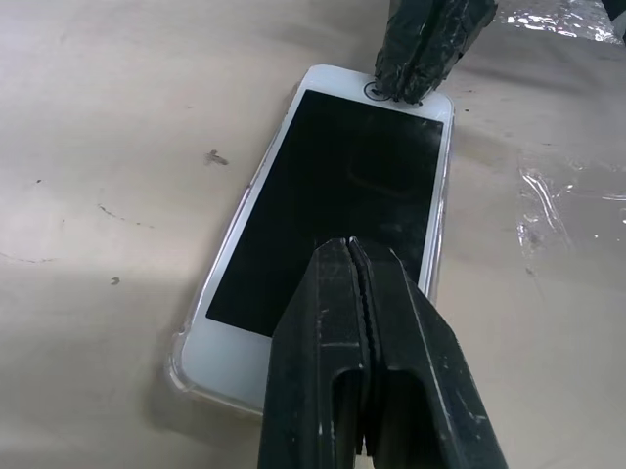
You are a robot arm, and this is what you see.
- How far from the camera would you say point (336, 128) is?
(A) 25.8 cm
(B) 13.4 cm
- B
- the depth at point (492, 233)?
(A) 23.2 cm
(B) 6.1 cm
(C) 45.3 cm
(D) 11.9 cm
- D
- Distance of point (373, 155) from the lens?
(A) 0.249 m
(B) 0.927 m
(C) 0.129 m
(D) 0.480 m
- C
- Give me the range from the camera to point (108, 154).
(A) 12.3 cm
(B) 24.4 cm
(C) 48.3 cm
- A
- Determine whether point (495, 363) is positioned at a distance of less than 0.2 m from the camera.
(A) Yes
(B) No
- A
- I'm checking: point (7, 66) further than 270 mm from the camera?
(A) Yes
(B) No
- B
